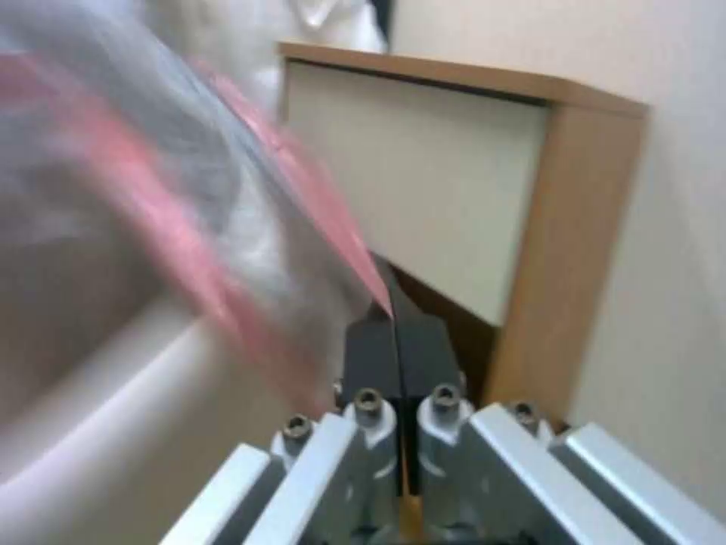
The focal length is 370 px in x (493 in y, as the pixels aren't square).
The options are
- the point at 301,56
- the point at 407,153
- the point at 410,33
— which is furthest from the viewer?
the point at 410,33

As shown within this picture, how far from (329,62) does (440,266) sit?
0.223m

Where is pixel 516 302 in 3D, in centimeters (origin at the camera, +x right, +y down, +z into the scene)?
(14.1, 1.9, 33.8)

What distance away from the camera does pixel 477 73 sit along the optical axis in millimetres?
304

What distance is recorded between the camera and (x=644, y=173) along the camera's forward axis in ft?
1.662

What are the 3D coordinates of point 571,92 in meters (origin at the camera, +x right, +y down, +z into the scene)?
(0.163, -0.107, 0.285)

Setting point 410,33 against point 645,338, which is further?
point 410,33

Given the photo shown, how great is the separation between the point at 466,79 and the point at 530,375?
25.9 centimetres

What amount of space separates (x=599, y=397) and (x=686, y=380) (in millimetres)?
115

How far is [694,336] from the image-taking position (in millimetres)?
492

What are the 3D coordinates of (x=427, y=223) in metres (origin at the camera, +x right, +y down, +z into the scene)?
(0.067, -0.040, 0.385)

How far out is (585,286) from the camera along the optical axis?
0.492m

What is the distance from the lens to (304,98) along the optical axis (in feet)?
1.611

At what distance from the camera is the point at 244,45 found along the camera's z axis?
56.1 centimetres

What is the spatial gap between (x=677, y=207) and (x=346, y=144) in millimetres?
445

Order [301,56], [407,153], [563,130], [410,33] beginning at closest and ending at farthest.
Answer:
[563,130] < [407,153] < [301,56] < [410,33]

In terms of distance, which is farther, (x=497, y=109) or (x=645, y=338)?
(x=645, y=338)

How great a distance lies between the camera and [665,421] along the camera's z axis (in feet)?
1.739

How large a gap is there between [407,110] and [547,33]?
35.0 cm

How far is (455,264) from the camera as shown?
0.370 metres

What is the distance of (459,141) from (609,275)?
37.1 cm

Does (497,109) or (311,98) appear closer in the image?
(497,109)

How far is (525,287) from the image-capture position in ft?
1.097
